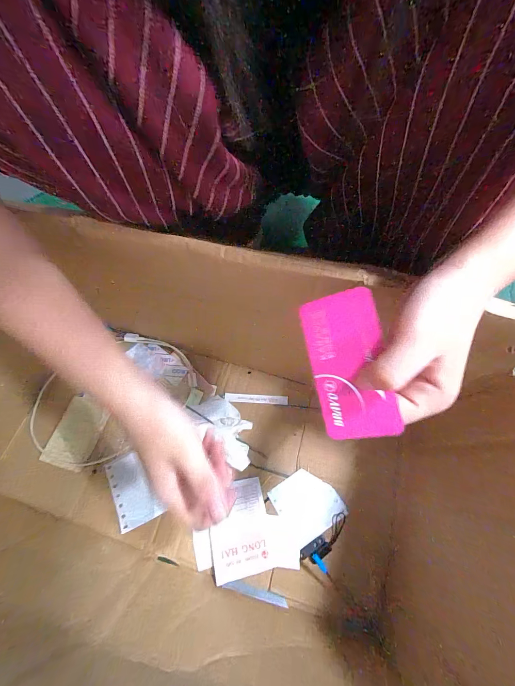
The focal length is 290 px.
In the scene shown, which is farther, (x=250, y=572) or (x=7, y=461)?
(x=7, y=461)

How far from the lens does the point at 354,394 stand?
17.5 cm

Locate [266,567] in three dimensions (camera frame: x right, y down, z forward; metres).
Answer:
(0.010, 0.256, 0.332)

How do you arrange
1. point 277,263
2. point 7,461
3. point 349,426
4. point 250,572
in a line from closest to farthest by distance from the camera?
point 349,426
point 277,263
point 250,572
point 7,461

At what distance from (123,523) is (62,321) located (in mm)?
270

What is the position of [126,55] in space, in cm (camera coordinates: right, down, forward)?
(-9.0, -19.6, 19.8)

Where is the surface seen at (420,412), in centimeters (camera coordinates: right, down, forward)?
(9.3, 4.0, 16.5)

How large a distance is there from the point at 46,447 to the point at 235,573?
11.29 inches

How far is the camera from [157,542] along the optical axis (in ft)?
1.138

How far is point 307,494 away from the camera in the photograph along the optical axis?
366 mm

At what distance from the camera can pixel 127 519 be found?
0.353 metres

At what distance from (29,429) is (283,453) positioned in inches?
13.66

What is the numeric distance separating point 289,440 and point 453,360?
0.275 m

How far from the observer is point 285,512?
36.0 cm

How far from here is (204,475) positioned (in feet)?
0.616

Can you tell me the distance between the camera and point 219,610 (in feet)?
1.015

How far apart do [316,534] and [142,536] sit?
20.9 cm

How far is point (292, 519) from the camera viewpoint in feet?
1.169

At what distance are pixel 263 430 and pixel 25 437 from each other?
326 millimetres

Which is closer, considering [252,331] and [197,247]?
[197,247]

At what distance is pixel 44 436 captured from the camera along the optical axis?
388 mm

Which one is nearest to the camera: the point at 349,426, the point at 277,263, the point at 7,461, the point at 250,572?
the point at 349,426

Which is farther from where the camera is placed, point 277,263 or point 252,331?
point 252,331
